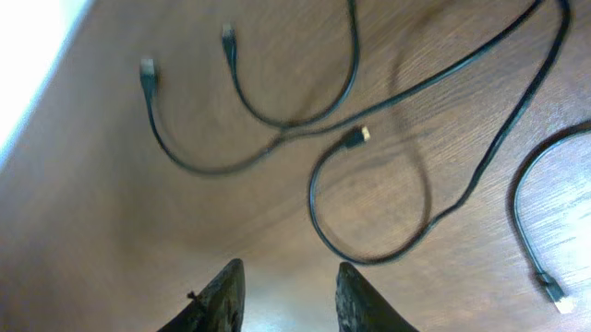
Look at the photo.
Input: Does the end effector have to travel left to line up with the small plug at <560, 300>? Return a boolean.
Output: false
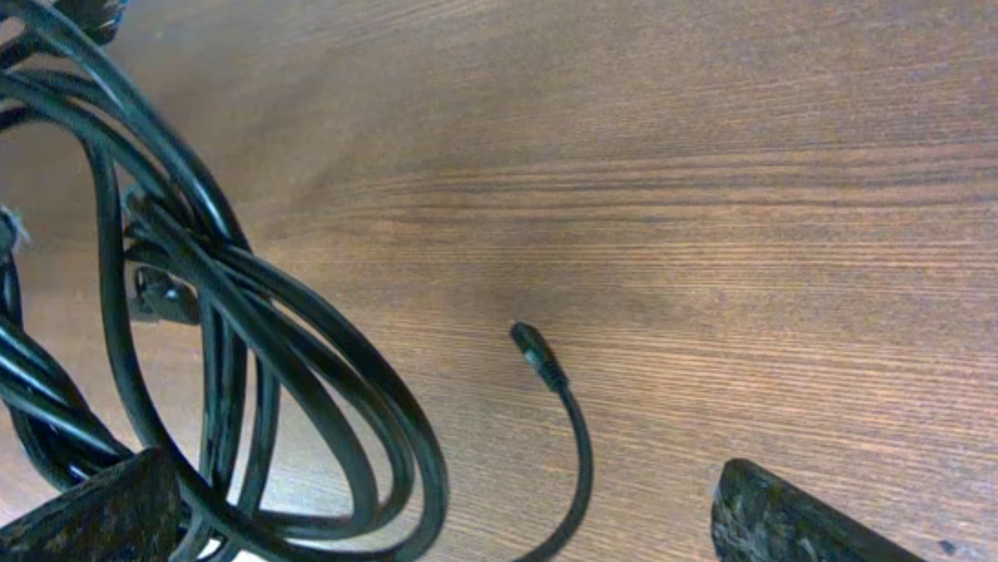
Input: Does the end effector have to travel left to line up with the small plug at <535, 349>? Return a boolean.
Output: false
